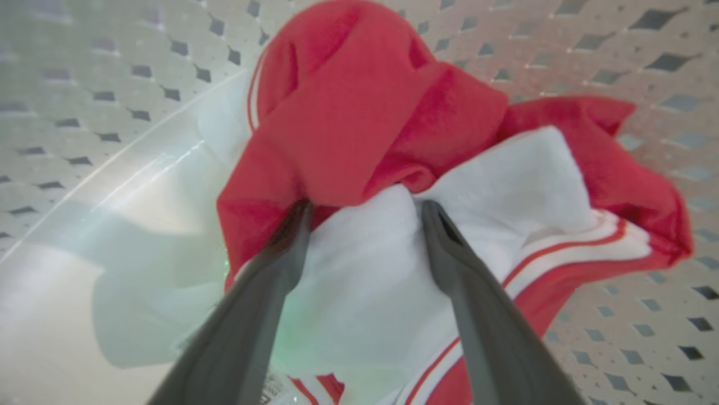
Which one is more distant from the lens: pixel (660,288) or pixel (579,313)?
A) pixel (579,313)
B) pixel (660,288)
A
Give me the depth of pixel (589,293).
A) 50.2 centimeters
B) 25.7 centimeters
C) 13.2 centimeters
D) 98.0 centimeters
C
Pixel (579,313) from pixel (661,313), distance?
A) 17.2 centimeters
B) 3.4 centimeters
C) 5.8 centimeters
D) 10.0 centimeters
B
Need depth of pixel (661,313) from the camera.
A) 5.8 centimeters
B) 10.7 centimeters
B
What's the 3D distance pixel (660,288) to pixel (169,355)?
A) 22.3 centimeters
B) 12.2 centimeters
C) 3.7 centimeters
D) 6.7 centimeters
A
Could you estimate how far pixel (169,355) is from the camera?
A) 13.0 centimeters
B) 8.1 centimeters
A
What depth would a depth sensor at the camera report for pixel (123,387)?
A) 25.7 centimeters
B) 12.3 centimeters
B
